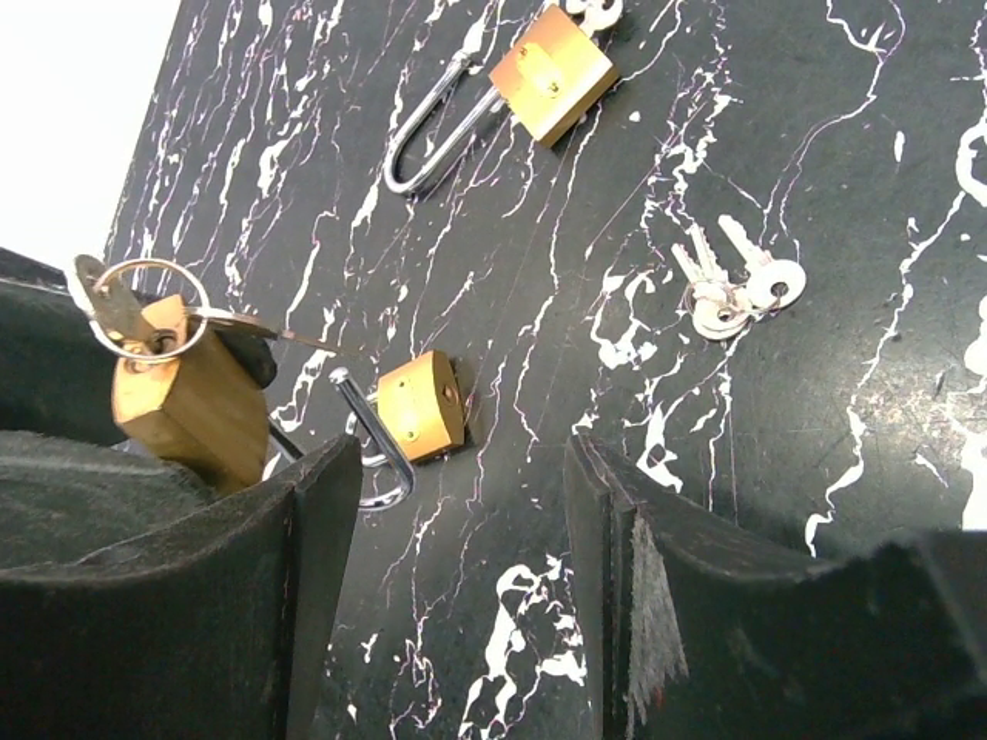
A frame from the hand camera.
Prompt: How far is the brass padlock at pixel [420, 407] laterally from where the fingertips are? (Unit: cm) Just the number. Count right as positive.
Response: -2.5

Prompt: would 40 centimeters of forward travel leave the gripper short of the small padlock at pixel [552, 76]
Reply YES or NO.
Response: NO

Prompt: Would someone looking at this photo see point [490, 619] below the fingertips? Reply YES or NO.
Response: YES

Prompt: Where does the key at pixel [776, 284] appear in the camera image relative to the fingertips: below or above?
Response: above

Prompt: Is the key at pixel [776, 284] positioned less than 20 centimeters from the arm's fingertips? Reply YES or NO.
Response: YES

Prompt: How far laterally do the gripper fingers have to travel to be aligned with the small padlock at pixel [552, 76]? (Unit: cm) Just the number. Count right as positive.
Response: 3.8

